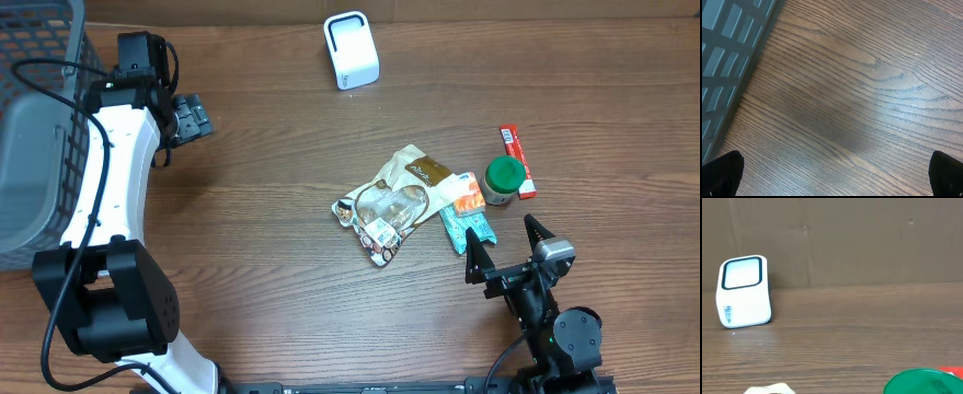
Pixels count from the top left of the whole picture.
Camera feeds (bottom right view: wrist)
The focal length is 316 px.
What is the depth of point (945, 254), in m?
0.554
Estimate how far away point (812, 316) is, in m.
0.536
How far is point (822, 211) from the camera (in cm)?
57.8
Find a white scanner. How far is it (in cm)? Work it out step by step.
Location: (743, 290)
Edge pixels: (715, 294), (769, 289)
Size in the image = sqrt((769 - 715)^2 + (294 - 289)^2) = 54 px
True size ≈ 9.0 cm
Depth = focal length * true size / size in the image = 316 * 9.0 / 54 = 52.7 cm
